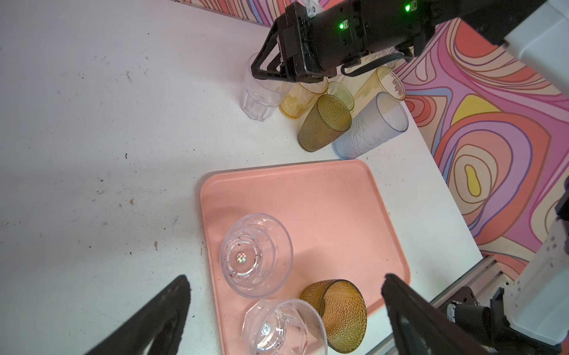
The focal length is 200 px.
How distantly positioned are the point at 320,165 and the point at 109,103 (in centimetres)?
36.4

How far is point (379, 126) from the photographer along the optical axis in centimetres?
35.7

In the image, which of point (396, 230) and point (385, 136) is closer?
point (385, 136)

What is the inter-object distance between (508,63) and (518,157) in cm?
23.7

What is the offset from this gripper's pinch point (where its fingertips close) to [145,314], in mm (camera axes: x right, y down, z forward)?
(-49, -5, -26)

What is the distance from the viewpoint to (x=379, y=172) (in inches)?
19.88

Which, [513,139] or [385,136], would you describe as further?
[513,139]

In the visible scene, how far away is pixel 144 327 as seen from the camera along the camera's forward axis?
66 millimetres

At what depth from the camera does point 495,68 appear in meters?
0.55

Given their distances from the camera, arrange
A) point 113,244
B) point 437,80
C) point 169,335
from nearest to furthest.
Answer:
point 169,335
point 113,244
point 437,80

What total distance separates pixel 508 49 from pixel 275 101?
0.919ft

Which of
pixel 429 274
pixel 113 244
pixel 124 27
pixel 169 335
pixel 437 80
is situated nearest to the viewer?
pixel 169 335

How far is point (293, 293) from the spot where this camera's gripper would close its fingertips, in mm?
242

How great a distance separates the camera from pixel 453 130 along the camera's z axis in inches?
25.43

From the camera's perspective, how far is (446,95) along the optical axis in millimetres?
657

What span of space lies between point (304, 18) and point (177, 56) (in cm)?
27.4

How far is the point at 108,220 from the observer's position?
246 millimetres

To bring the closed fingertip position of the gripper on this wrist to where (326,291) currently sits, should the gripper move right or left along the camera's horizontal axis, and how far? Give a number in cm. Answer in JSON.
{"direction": "right", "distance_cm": 5.0}

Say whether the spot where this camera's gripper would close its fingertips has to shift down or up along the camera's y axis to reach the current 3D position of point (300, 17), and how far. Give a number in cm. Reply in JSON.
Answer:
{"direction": "up", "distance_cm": 21.6}

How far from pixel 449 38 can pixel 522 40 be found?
2.190 ft

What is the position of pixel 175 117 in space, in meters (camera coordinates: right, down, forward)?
(-0.183, -0.089, 0.332)

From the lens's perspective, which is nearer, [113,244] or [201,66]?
[113,244]

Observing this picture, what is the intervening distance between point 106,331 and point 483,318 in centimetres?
56.8

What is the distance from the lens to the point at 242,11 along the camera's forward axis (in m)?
0.52

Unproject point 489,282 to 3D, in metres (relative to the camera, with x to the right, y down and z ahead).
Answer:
(0.541, 0.268, 0.527)

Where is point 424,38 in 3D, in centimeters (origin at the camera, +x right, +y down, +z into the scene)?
(13.6, -12.6, 19.6)

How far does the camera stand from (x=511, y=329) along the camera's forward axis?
0.32m
